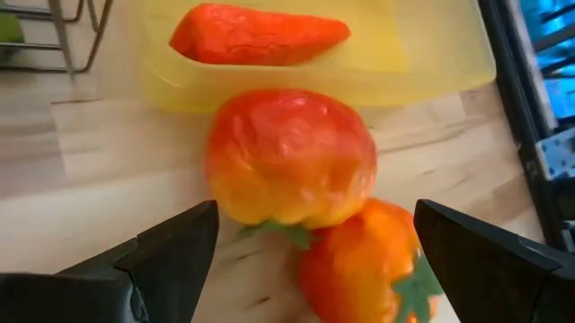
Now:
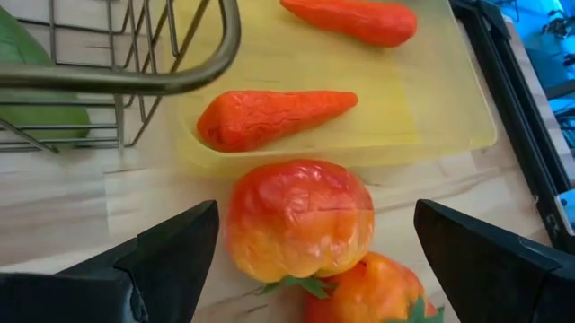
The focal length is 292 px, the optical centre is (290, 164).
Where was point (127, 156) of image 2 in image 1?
[79, 84]
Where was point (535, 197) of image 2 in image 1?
[518, 144]
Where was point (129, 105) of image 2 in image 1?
[77, 20]
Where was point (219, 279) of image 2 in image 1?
hidden
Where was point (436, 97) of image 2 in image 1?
[431, 33]
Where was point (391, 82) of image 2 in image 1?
[383, 17]
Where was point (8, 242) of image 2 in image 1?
out of view
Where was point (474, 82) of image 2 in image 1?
[476, 14]
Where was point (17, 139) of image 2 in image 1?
out of view
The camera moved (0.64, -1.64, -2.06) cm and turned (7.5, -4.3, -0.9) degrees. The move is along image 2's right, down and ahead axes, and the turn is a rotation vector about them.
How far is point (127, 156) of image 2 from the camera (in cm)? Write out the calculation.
Match in image 1: (79, 84)
Lens distortion: small
Without the rotation = (79, 84) rotated by (-7.5, 4.3, 0.9) degrees = (116, 124)
Disparity in y = 124 - 156 = -32 px
Pixels from centre = 124 - 164 = -40 px
Depth = (focal length × move down - pixels from centre × move ahead) / disparity = (292 × (-1.64) - (-40) × (-2.06)) / (-32) = (-478.88 - 82.4) / (-32) = -561.28 / (-32) = 17.5 cm
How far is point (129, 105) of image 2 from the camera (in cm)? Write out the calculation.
Match in image 1: (77, 20)
Lens distortion: small
Without the rotation = (77, 20) rotated by (-7.5, 4.3, 0.9) degrees = (120, 68)
Disparity in y = 68 - 105 = -37 px
Pixels from centre = 68 - 164 = -96 px
Depth = (focal length × move down - pixels from centre × move ahead) / disparity = (292 × (-1.64) - (-96) × (-2.06)) / (-37) = (-478.88 - 197.76) / (-37) = -676.64 / (-37) = 18.3 cm
